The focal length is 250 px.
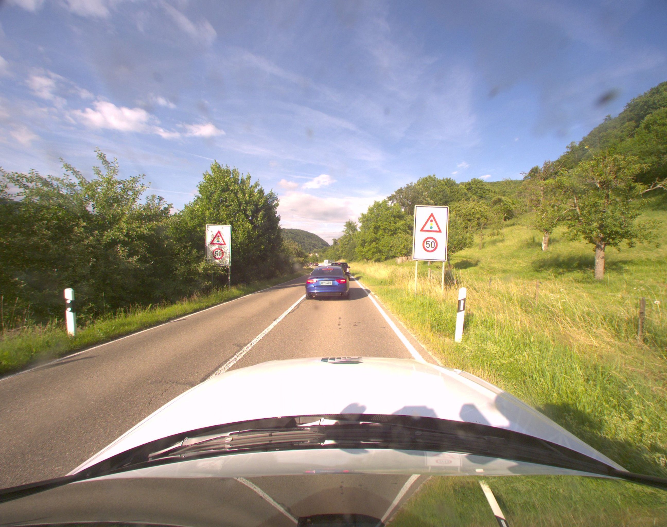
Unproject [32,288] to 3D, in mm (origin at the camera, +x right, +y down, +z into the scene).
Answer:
(-7709, 646, 6295)

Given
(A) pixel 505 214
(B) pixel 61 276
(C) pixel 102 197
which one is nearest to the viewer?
(B) pixel 61 276

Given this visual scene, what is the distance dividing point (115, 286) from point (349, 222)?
72581mm

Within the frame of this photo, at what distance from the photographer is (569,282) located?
11534 mm

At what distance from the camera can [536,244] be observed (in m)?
25.5

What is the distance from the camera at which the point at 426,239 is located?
30.4 feet

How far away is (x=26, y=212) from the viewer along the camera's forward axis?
25.8 feet

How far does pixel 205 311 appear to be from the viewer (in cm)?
802

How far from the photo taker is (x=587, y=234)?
10.7m

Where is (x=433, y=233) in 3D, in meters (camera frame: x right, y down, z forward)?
(3.52, -1.03, 9.19)

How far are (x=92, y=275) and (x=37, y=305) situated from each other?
60.9 inches

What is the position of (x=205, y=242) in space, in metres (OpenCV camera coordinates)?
(-7.80, -1.13, 14.64)

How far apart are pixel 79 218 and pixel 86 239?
1857 millimetres

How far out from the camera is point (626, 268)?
466 inches

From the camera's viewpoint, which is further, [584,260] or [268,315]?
[584,260]

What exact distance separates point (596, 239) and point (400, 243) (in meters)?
25.9

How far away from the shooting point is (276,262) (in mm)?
25731

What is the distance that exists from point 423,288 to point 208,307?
7950 mm

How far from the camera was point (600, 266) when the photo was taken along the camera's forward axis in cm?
1073

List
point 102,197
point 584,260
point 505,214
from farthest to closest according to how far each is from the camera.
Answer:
point 505,214
point 584,260
point 102,197

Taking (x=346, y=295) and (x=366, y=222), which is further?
(x=366, y=222)

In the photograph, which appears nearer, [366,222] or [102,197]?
[102,197]

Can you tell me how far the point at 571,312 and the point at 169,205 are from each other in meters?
15.2
